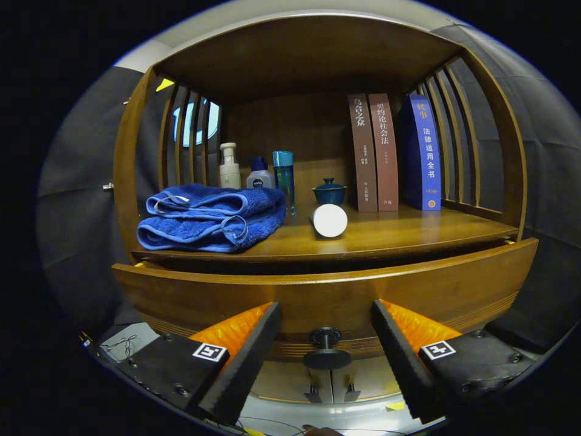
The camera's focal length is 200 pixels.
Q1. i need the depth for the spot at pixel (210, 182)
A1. 446 mm.

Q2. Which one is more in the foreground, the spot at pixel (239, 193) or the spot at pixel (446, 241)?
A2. The spot at pixel (446, 241).

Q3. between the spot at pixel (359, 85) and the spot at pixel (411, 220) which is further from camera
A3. The spot at pixel (359, 85).

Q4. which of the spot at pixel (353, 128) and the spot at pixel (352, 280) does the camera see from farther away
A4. The spot at pixel (353, 128).

